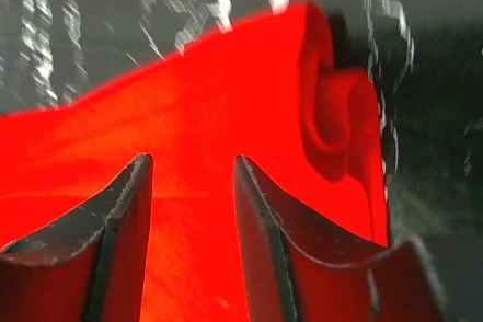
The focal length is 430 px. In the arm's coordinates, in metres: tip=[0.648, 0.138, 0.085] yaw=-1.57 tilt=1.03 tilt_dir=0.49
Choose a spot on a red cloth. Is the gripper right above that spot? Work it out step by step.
Red cloth: pixel (256, 91)
Where the gripper would land: (258, 151)
Gap right in the picture ~ 0.000 m
Gap up in the picture ~ 0.025 m
Picture right, in the arm's axes = (cos(yaw), sin(yaw)) = (cos(-1.57), sin(-1.57)) = (0.001, -1.000)
Picture up, in the arm's axes = (-sin(yaw), cos(yaw)) = (1.000, 0.001)
Move = gap right * picture right + gap up * picture up = 0.000 * (0.001, -1.000) + 0.025 * (1.000, 0.001) = (0.025, 0.000) m
New position = tip + move = (0.648, 0.138) + (0.025, 0.000) = (0.673, 0.138) m
Distance to move = sqrt(0.025**2 + 0.000**2) = 0.025 m
Lined up (within 0.02 m)? 0.025 >= 0.02, so no
